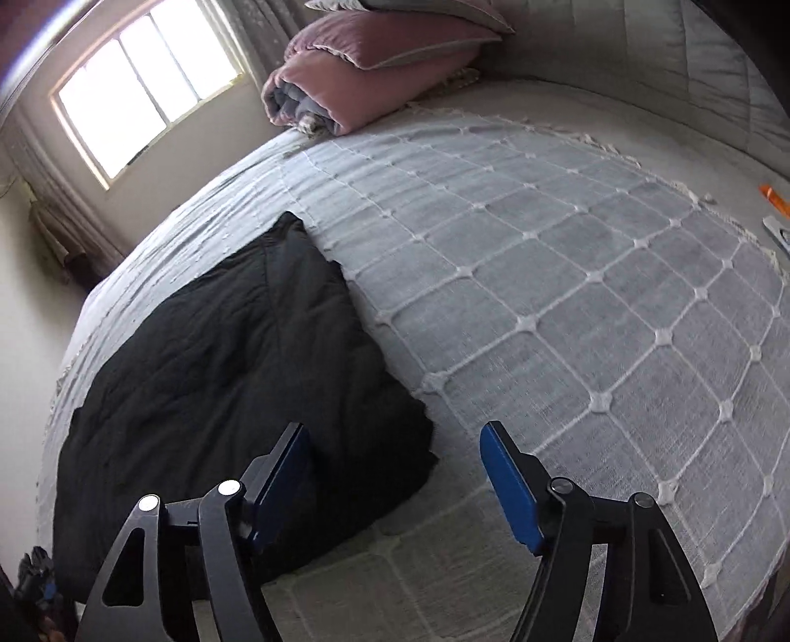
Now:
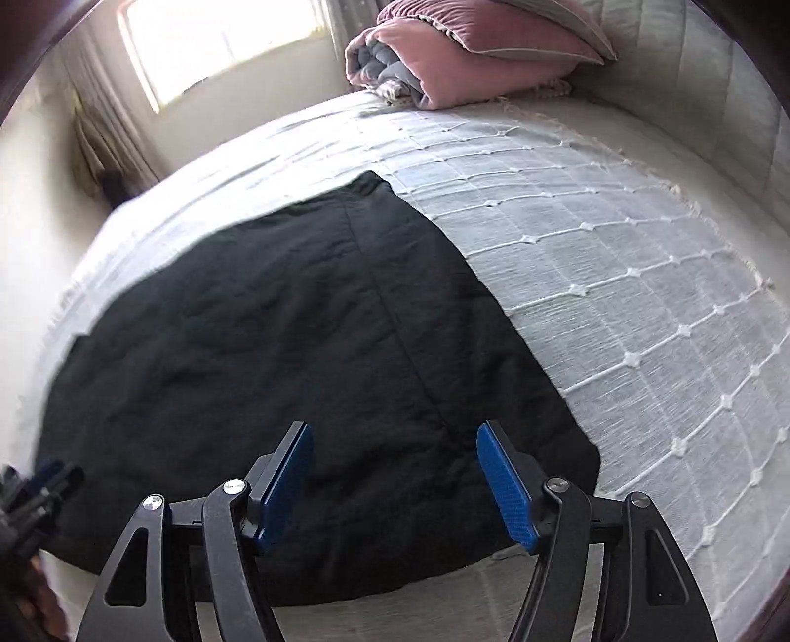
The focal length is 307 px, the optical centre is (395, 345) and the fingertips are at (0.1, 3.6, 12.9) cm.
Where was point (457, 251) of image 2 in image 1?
[345, 273]
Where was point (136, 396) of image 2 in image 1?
[122, 441]
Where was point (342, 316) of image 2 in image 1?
[257, 351]
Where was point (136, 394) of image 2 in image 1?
[122, 440]
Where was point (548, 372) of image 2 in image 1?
[426, 359]
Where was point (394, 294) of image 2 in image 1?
[287, 325]
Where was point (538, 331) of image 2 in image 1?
[420, 323]
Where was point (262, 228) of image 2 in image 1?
[204, 285]
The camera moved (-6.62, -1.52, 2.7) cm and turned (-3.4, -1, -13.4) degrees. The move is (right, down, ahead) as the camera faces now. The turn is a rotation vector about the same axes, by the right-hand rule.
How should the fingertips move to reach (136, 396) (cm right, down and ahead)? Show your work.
In image 1: (122, 441)
Lens distortion: too large to triangulate
Estimated depth ≈ 18.5 cm
Right of the camera ≈ -21.8 cm
Down from the camera ≈ 4.2 cm
From the fingertips = (right, down, depth) − fingertips = (-21.8, 4.2, 18.5) − (0.1, 3.6, 12.9) = (-21.9, 0.6, 5.6) cm
Between the fingers? no
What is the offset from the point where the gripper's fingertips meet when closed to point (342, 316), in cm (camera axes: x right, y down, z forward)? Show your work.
In image 1: (257, 351)
Lens distortion: too large to triangulate
Estimated depth ≈ 18.8 cm
Right of the camera = (x − centre x) × depth ÷ focal length = (342 − 395) × 18.8 ÷ 307 = -3.2 cm
Down from the camera = (y − centre y) × depth ÷ focal length = (316 − 345) × 18.8 ÷ 307 = -1.8 cm
From the fingertips = (right, down, depth) − fingertips = (-3.2, -1.8, 18.8) − (0.1, 3.6, 12.9) = (-3.3, -5.4, 5.9) cm
Between the fingers? no
